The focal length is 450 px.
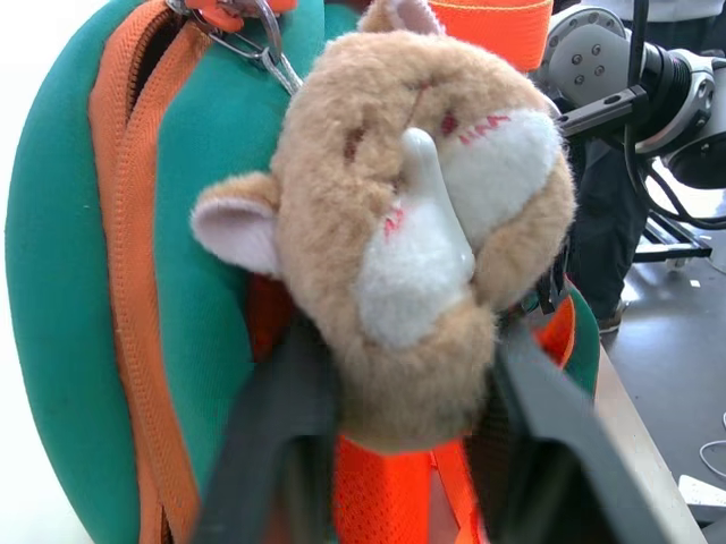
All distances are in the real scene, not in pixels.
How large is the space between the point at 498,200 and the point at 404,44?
1.19 inches

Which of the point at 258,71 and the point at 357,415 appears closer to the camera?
the point at 357,415

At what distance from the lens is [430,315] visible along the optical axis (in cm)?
6.5

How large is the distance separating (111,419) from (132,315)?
29 mm

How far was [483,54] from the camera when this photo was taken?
7.3cm

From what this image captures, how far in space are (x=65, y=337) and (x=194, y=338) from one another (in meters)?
0.037

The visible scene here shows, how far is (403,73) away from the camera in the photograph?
0.236ft

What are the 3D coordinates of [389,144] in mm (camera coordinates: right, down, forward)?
(4, -20, 70)

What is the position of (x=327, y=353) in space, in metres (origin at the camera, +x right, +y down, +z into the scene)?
(-0.005, 0.012, 0.066)

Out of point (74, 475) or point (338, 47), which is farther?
point (74, 475)

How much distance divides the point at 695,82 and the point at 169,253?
30.0 centimetres

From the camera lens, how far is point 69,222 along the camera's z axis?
0.323 feet

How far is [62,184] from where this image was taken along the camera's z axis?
3.87 inches

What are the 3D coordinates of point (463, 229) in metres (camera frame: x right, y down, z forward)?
(0.016, -0.007, 0.072)

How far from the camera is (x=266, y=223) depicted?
72 millimetres

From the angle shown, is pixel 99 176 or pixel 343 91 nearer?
pixel 343 91

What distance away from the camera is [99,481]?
0.108 meters

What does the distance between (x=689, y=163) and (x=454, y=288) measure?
29.0 centimetres

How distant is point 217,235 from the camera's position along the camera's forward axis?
74 mm

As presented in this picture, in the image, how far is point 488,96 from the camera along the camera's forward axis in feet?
0.233

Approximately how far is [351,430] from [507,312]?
3.2cm
